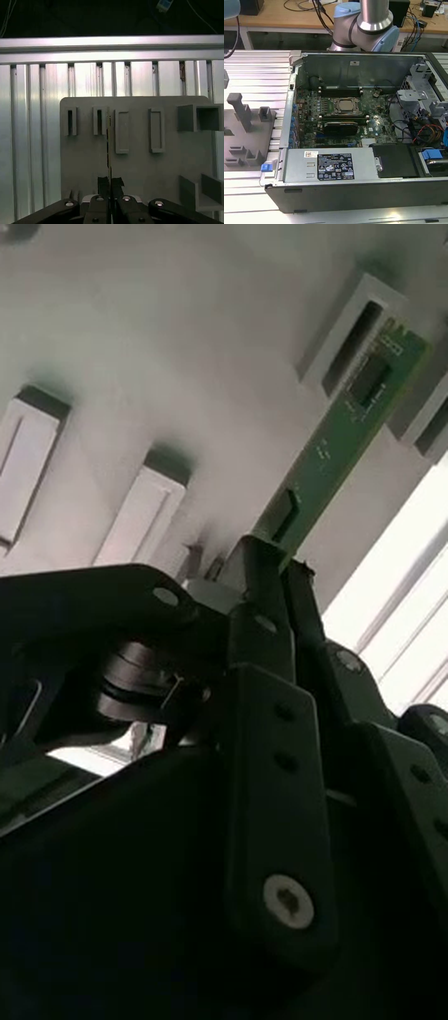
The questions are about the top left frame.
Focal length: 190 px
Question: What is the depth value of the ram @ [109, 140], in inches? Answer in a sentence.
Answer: Relative to the camera, the ram @ [109, 140] sits at a depth of 10in.

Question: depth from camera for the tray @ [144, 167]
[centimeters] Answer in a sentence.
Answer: The tray @ [144, 167] is at a depth of 25cm.

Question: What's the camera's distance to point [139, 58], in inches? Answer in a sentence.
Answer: From where the picture was taken, point [139, 58] is about 10in away.

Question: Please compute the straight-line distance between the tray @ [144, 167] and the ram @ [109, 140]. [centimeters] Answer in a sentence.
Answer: The segment joining the tray @ [144, 167] and the ram @ [109, 140] has a length of 6cm.

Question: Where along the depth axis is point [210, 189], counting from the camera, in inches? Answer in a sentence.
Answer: Along the camera's viewing axis, point [210, 189] is 10in out.

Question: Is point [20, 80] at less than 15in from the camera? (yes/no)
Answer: Yes.

